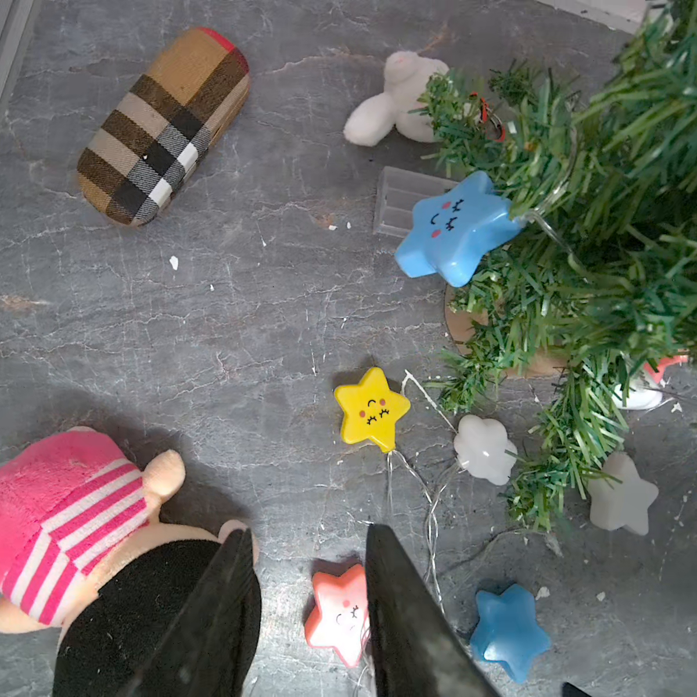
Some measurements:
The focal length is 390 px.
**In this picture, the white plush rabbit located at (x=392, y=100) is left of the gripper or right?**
Right, I think.

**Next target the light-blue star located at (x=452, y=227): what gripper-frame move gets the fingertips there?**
67 millimeters right, 47 millimeters up and 121 millimeters forward to get there.

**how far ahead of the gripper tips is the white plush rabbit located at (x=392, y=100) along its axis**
Looks like 304 millimeters.

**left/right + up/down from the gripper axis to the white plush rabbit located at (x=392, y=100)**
To line the gripper up with the white plush rabbit located at (x=392, y=100) in its own frame, it should move 68 millimeters right and 103 millimeters up.

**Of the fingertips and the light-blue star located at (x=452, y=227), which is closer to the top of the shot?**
The light-blue star located at (x=452, y=227) is nearer the top of the shot than the fingertips.

